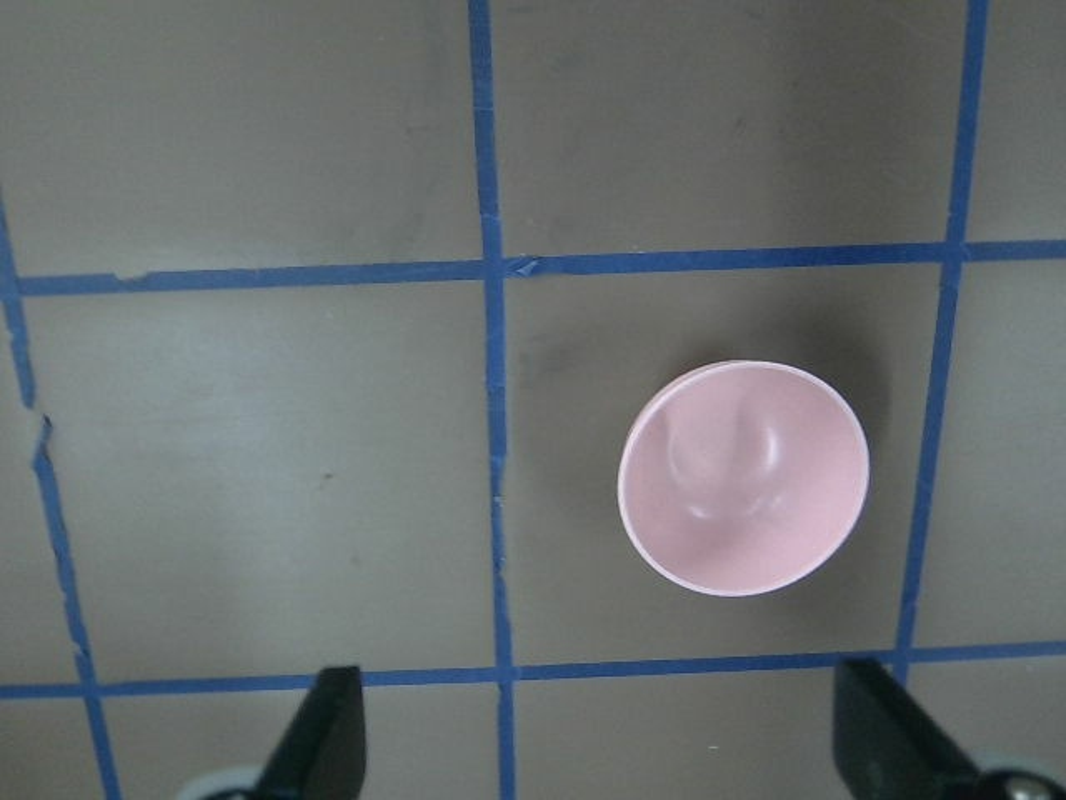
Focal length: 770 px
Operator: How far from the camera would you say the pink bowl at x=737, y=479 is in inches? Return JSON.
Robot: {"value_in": 16.7}
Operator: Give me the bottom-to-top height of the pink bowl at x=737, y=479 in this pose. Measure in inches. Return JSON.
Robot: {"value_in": 2.0}
